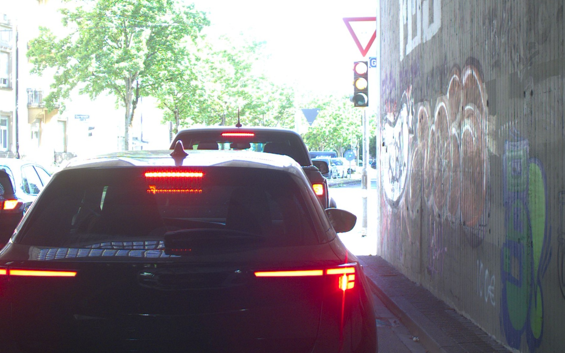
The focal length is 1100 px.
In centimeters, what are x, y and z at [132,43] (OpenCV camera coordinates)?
(-792, -697, 5808)

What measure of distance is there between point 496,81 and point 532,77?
107cm

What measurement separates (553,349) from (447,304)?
3753 mm

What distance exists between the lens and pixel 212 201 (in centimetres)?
472

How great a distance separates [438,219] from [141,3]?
48.0 metres

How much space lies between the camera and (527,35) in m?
7.65

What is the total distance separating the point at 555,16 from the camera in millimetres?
6899

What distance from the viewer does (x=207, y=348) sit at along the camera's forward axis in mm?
4329

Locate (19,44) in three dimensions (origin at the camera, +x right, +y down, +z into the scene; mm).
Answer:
(-14271, -7094, 59764)

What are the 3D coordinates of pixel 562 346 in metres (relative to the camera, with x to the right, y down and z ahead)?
(1.72, 1.03, 6.78)

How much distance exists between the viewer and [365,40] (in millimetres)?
19642

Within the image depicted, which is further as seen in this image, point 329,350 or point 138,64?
point 138,64

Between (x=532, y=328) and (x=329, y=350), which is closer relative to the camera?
(x=329, y=350)

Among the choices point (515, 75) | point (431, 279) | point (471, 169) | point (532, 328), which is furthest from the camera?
point (431, 279)

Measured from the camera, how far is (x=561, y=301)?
6797 millimetres

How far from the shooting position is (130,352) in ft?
13.8

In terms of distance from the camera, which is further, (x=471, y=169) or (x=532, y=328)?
(x=471, y=169)

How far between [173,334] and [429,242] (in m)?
7.95

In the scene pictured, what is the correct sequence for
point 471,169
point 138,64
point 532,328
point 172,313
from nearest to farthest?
point 172,313 < point 532,328 < point 471,169 < point 138,64

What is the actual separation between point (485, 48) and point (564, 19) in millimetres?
2339

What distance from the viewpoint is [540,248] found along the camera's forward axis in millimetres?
7240

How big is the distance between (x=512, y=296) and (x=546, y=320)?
3.31 feet

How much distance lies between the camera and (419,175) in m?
12.7
